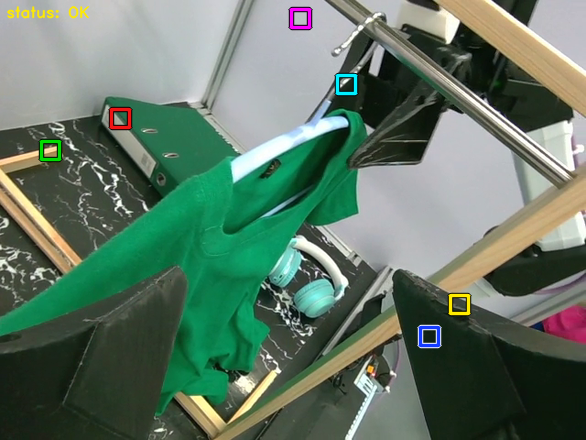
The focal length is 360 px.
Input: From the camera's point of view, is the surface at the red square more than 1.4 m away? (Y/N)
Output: N.
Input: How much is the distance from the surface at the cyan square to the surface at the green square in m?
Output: 0.629
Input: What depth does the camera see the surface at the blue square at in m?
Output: 0.111
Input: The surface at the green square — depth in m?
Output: 0.687
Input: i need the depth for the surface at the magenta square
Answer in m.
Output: 0.864
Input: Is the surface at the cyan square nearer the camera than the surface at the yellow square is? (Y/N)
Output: N.
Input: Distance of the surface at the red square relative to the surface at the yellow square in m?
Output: 0.827
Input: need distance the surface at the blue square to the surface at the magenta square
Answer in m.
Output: 0.923
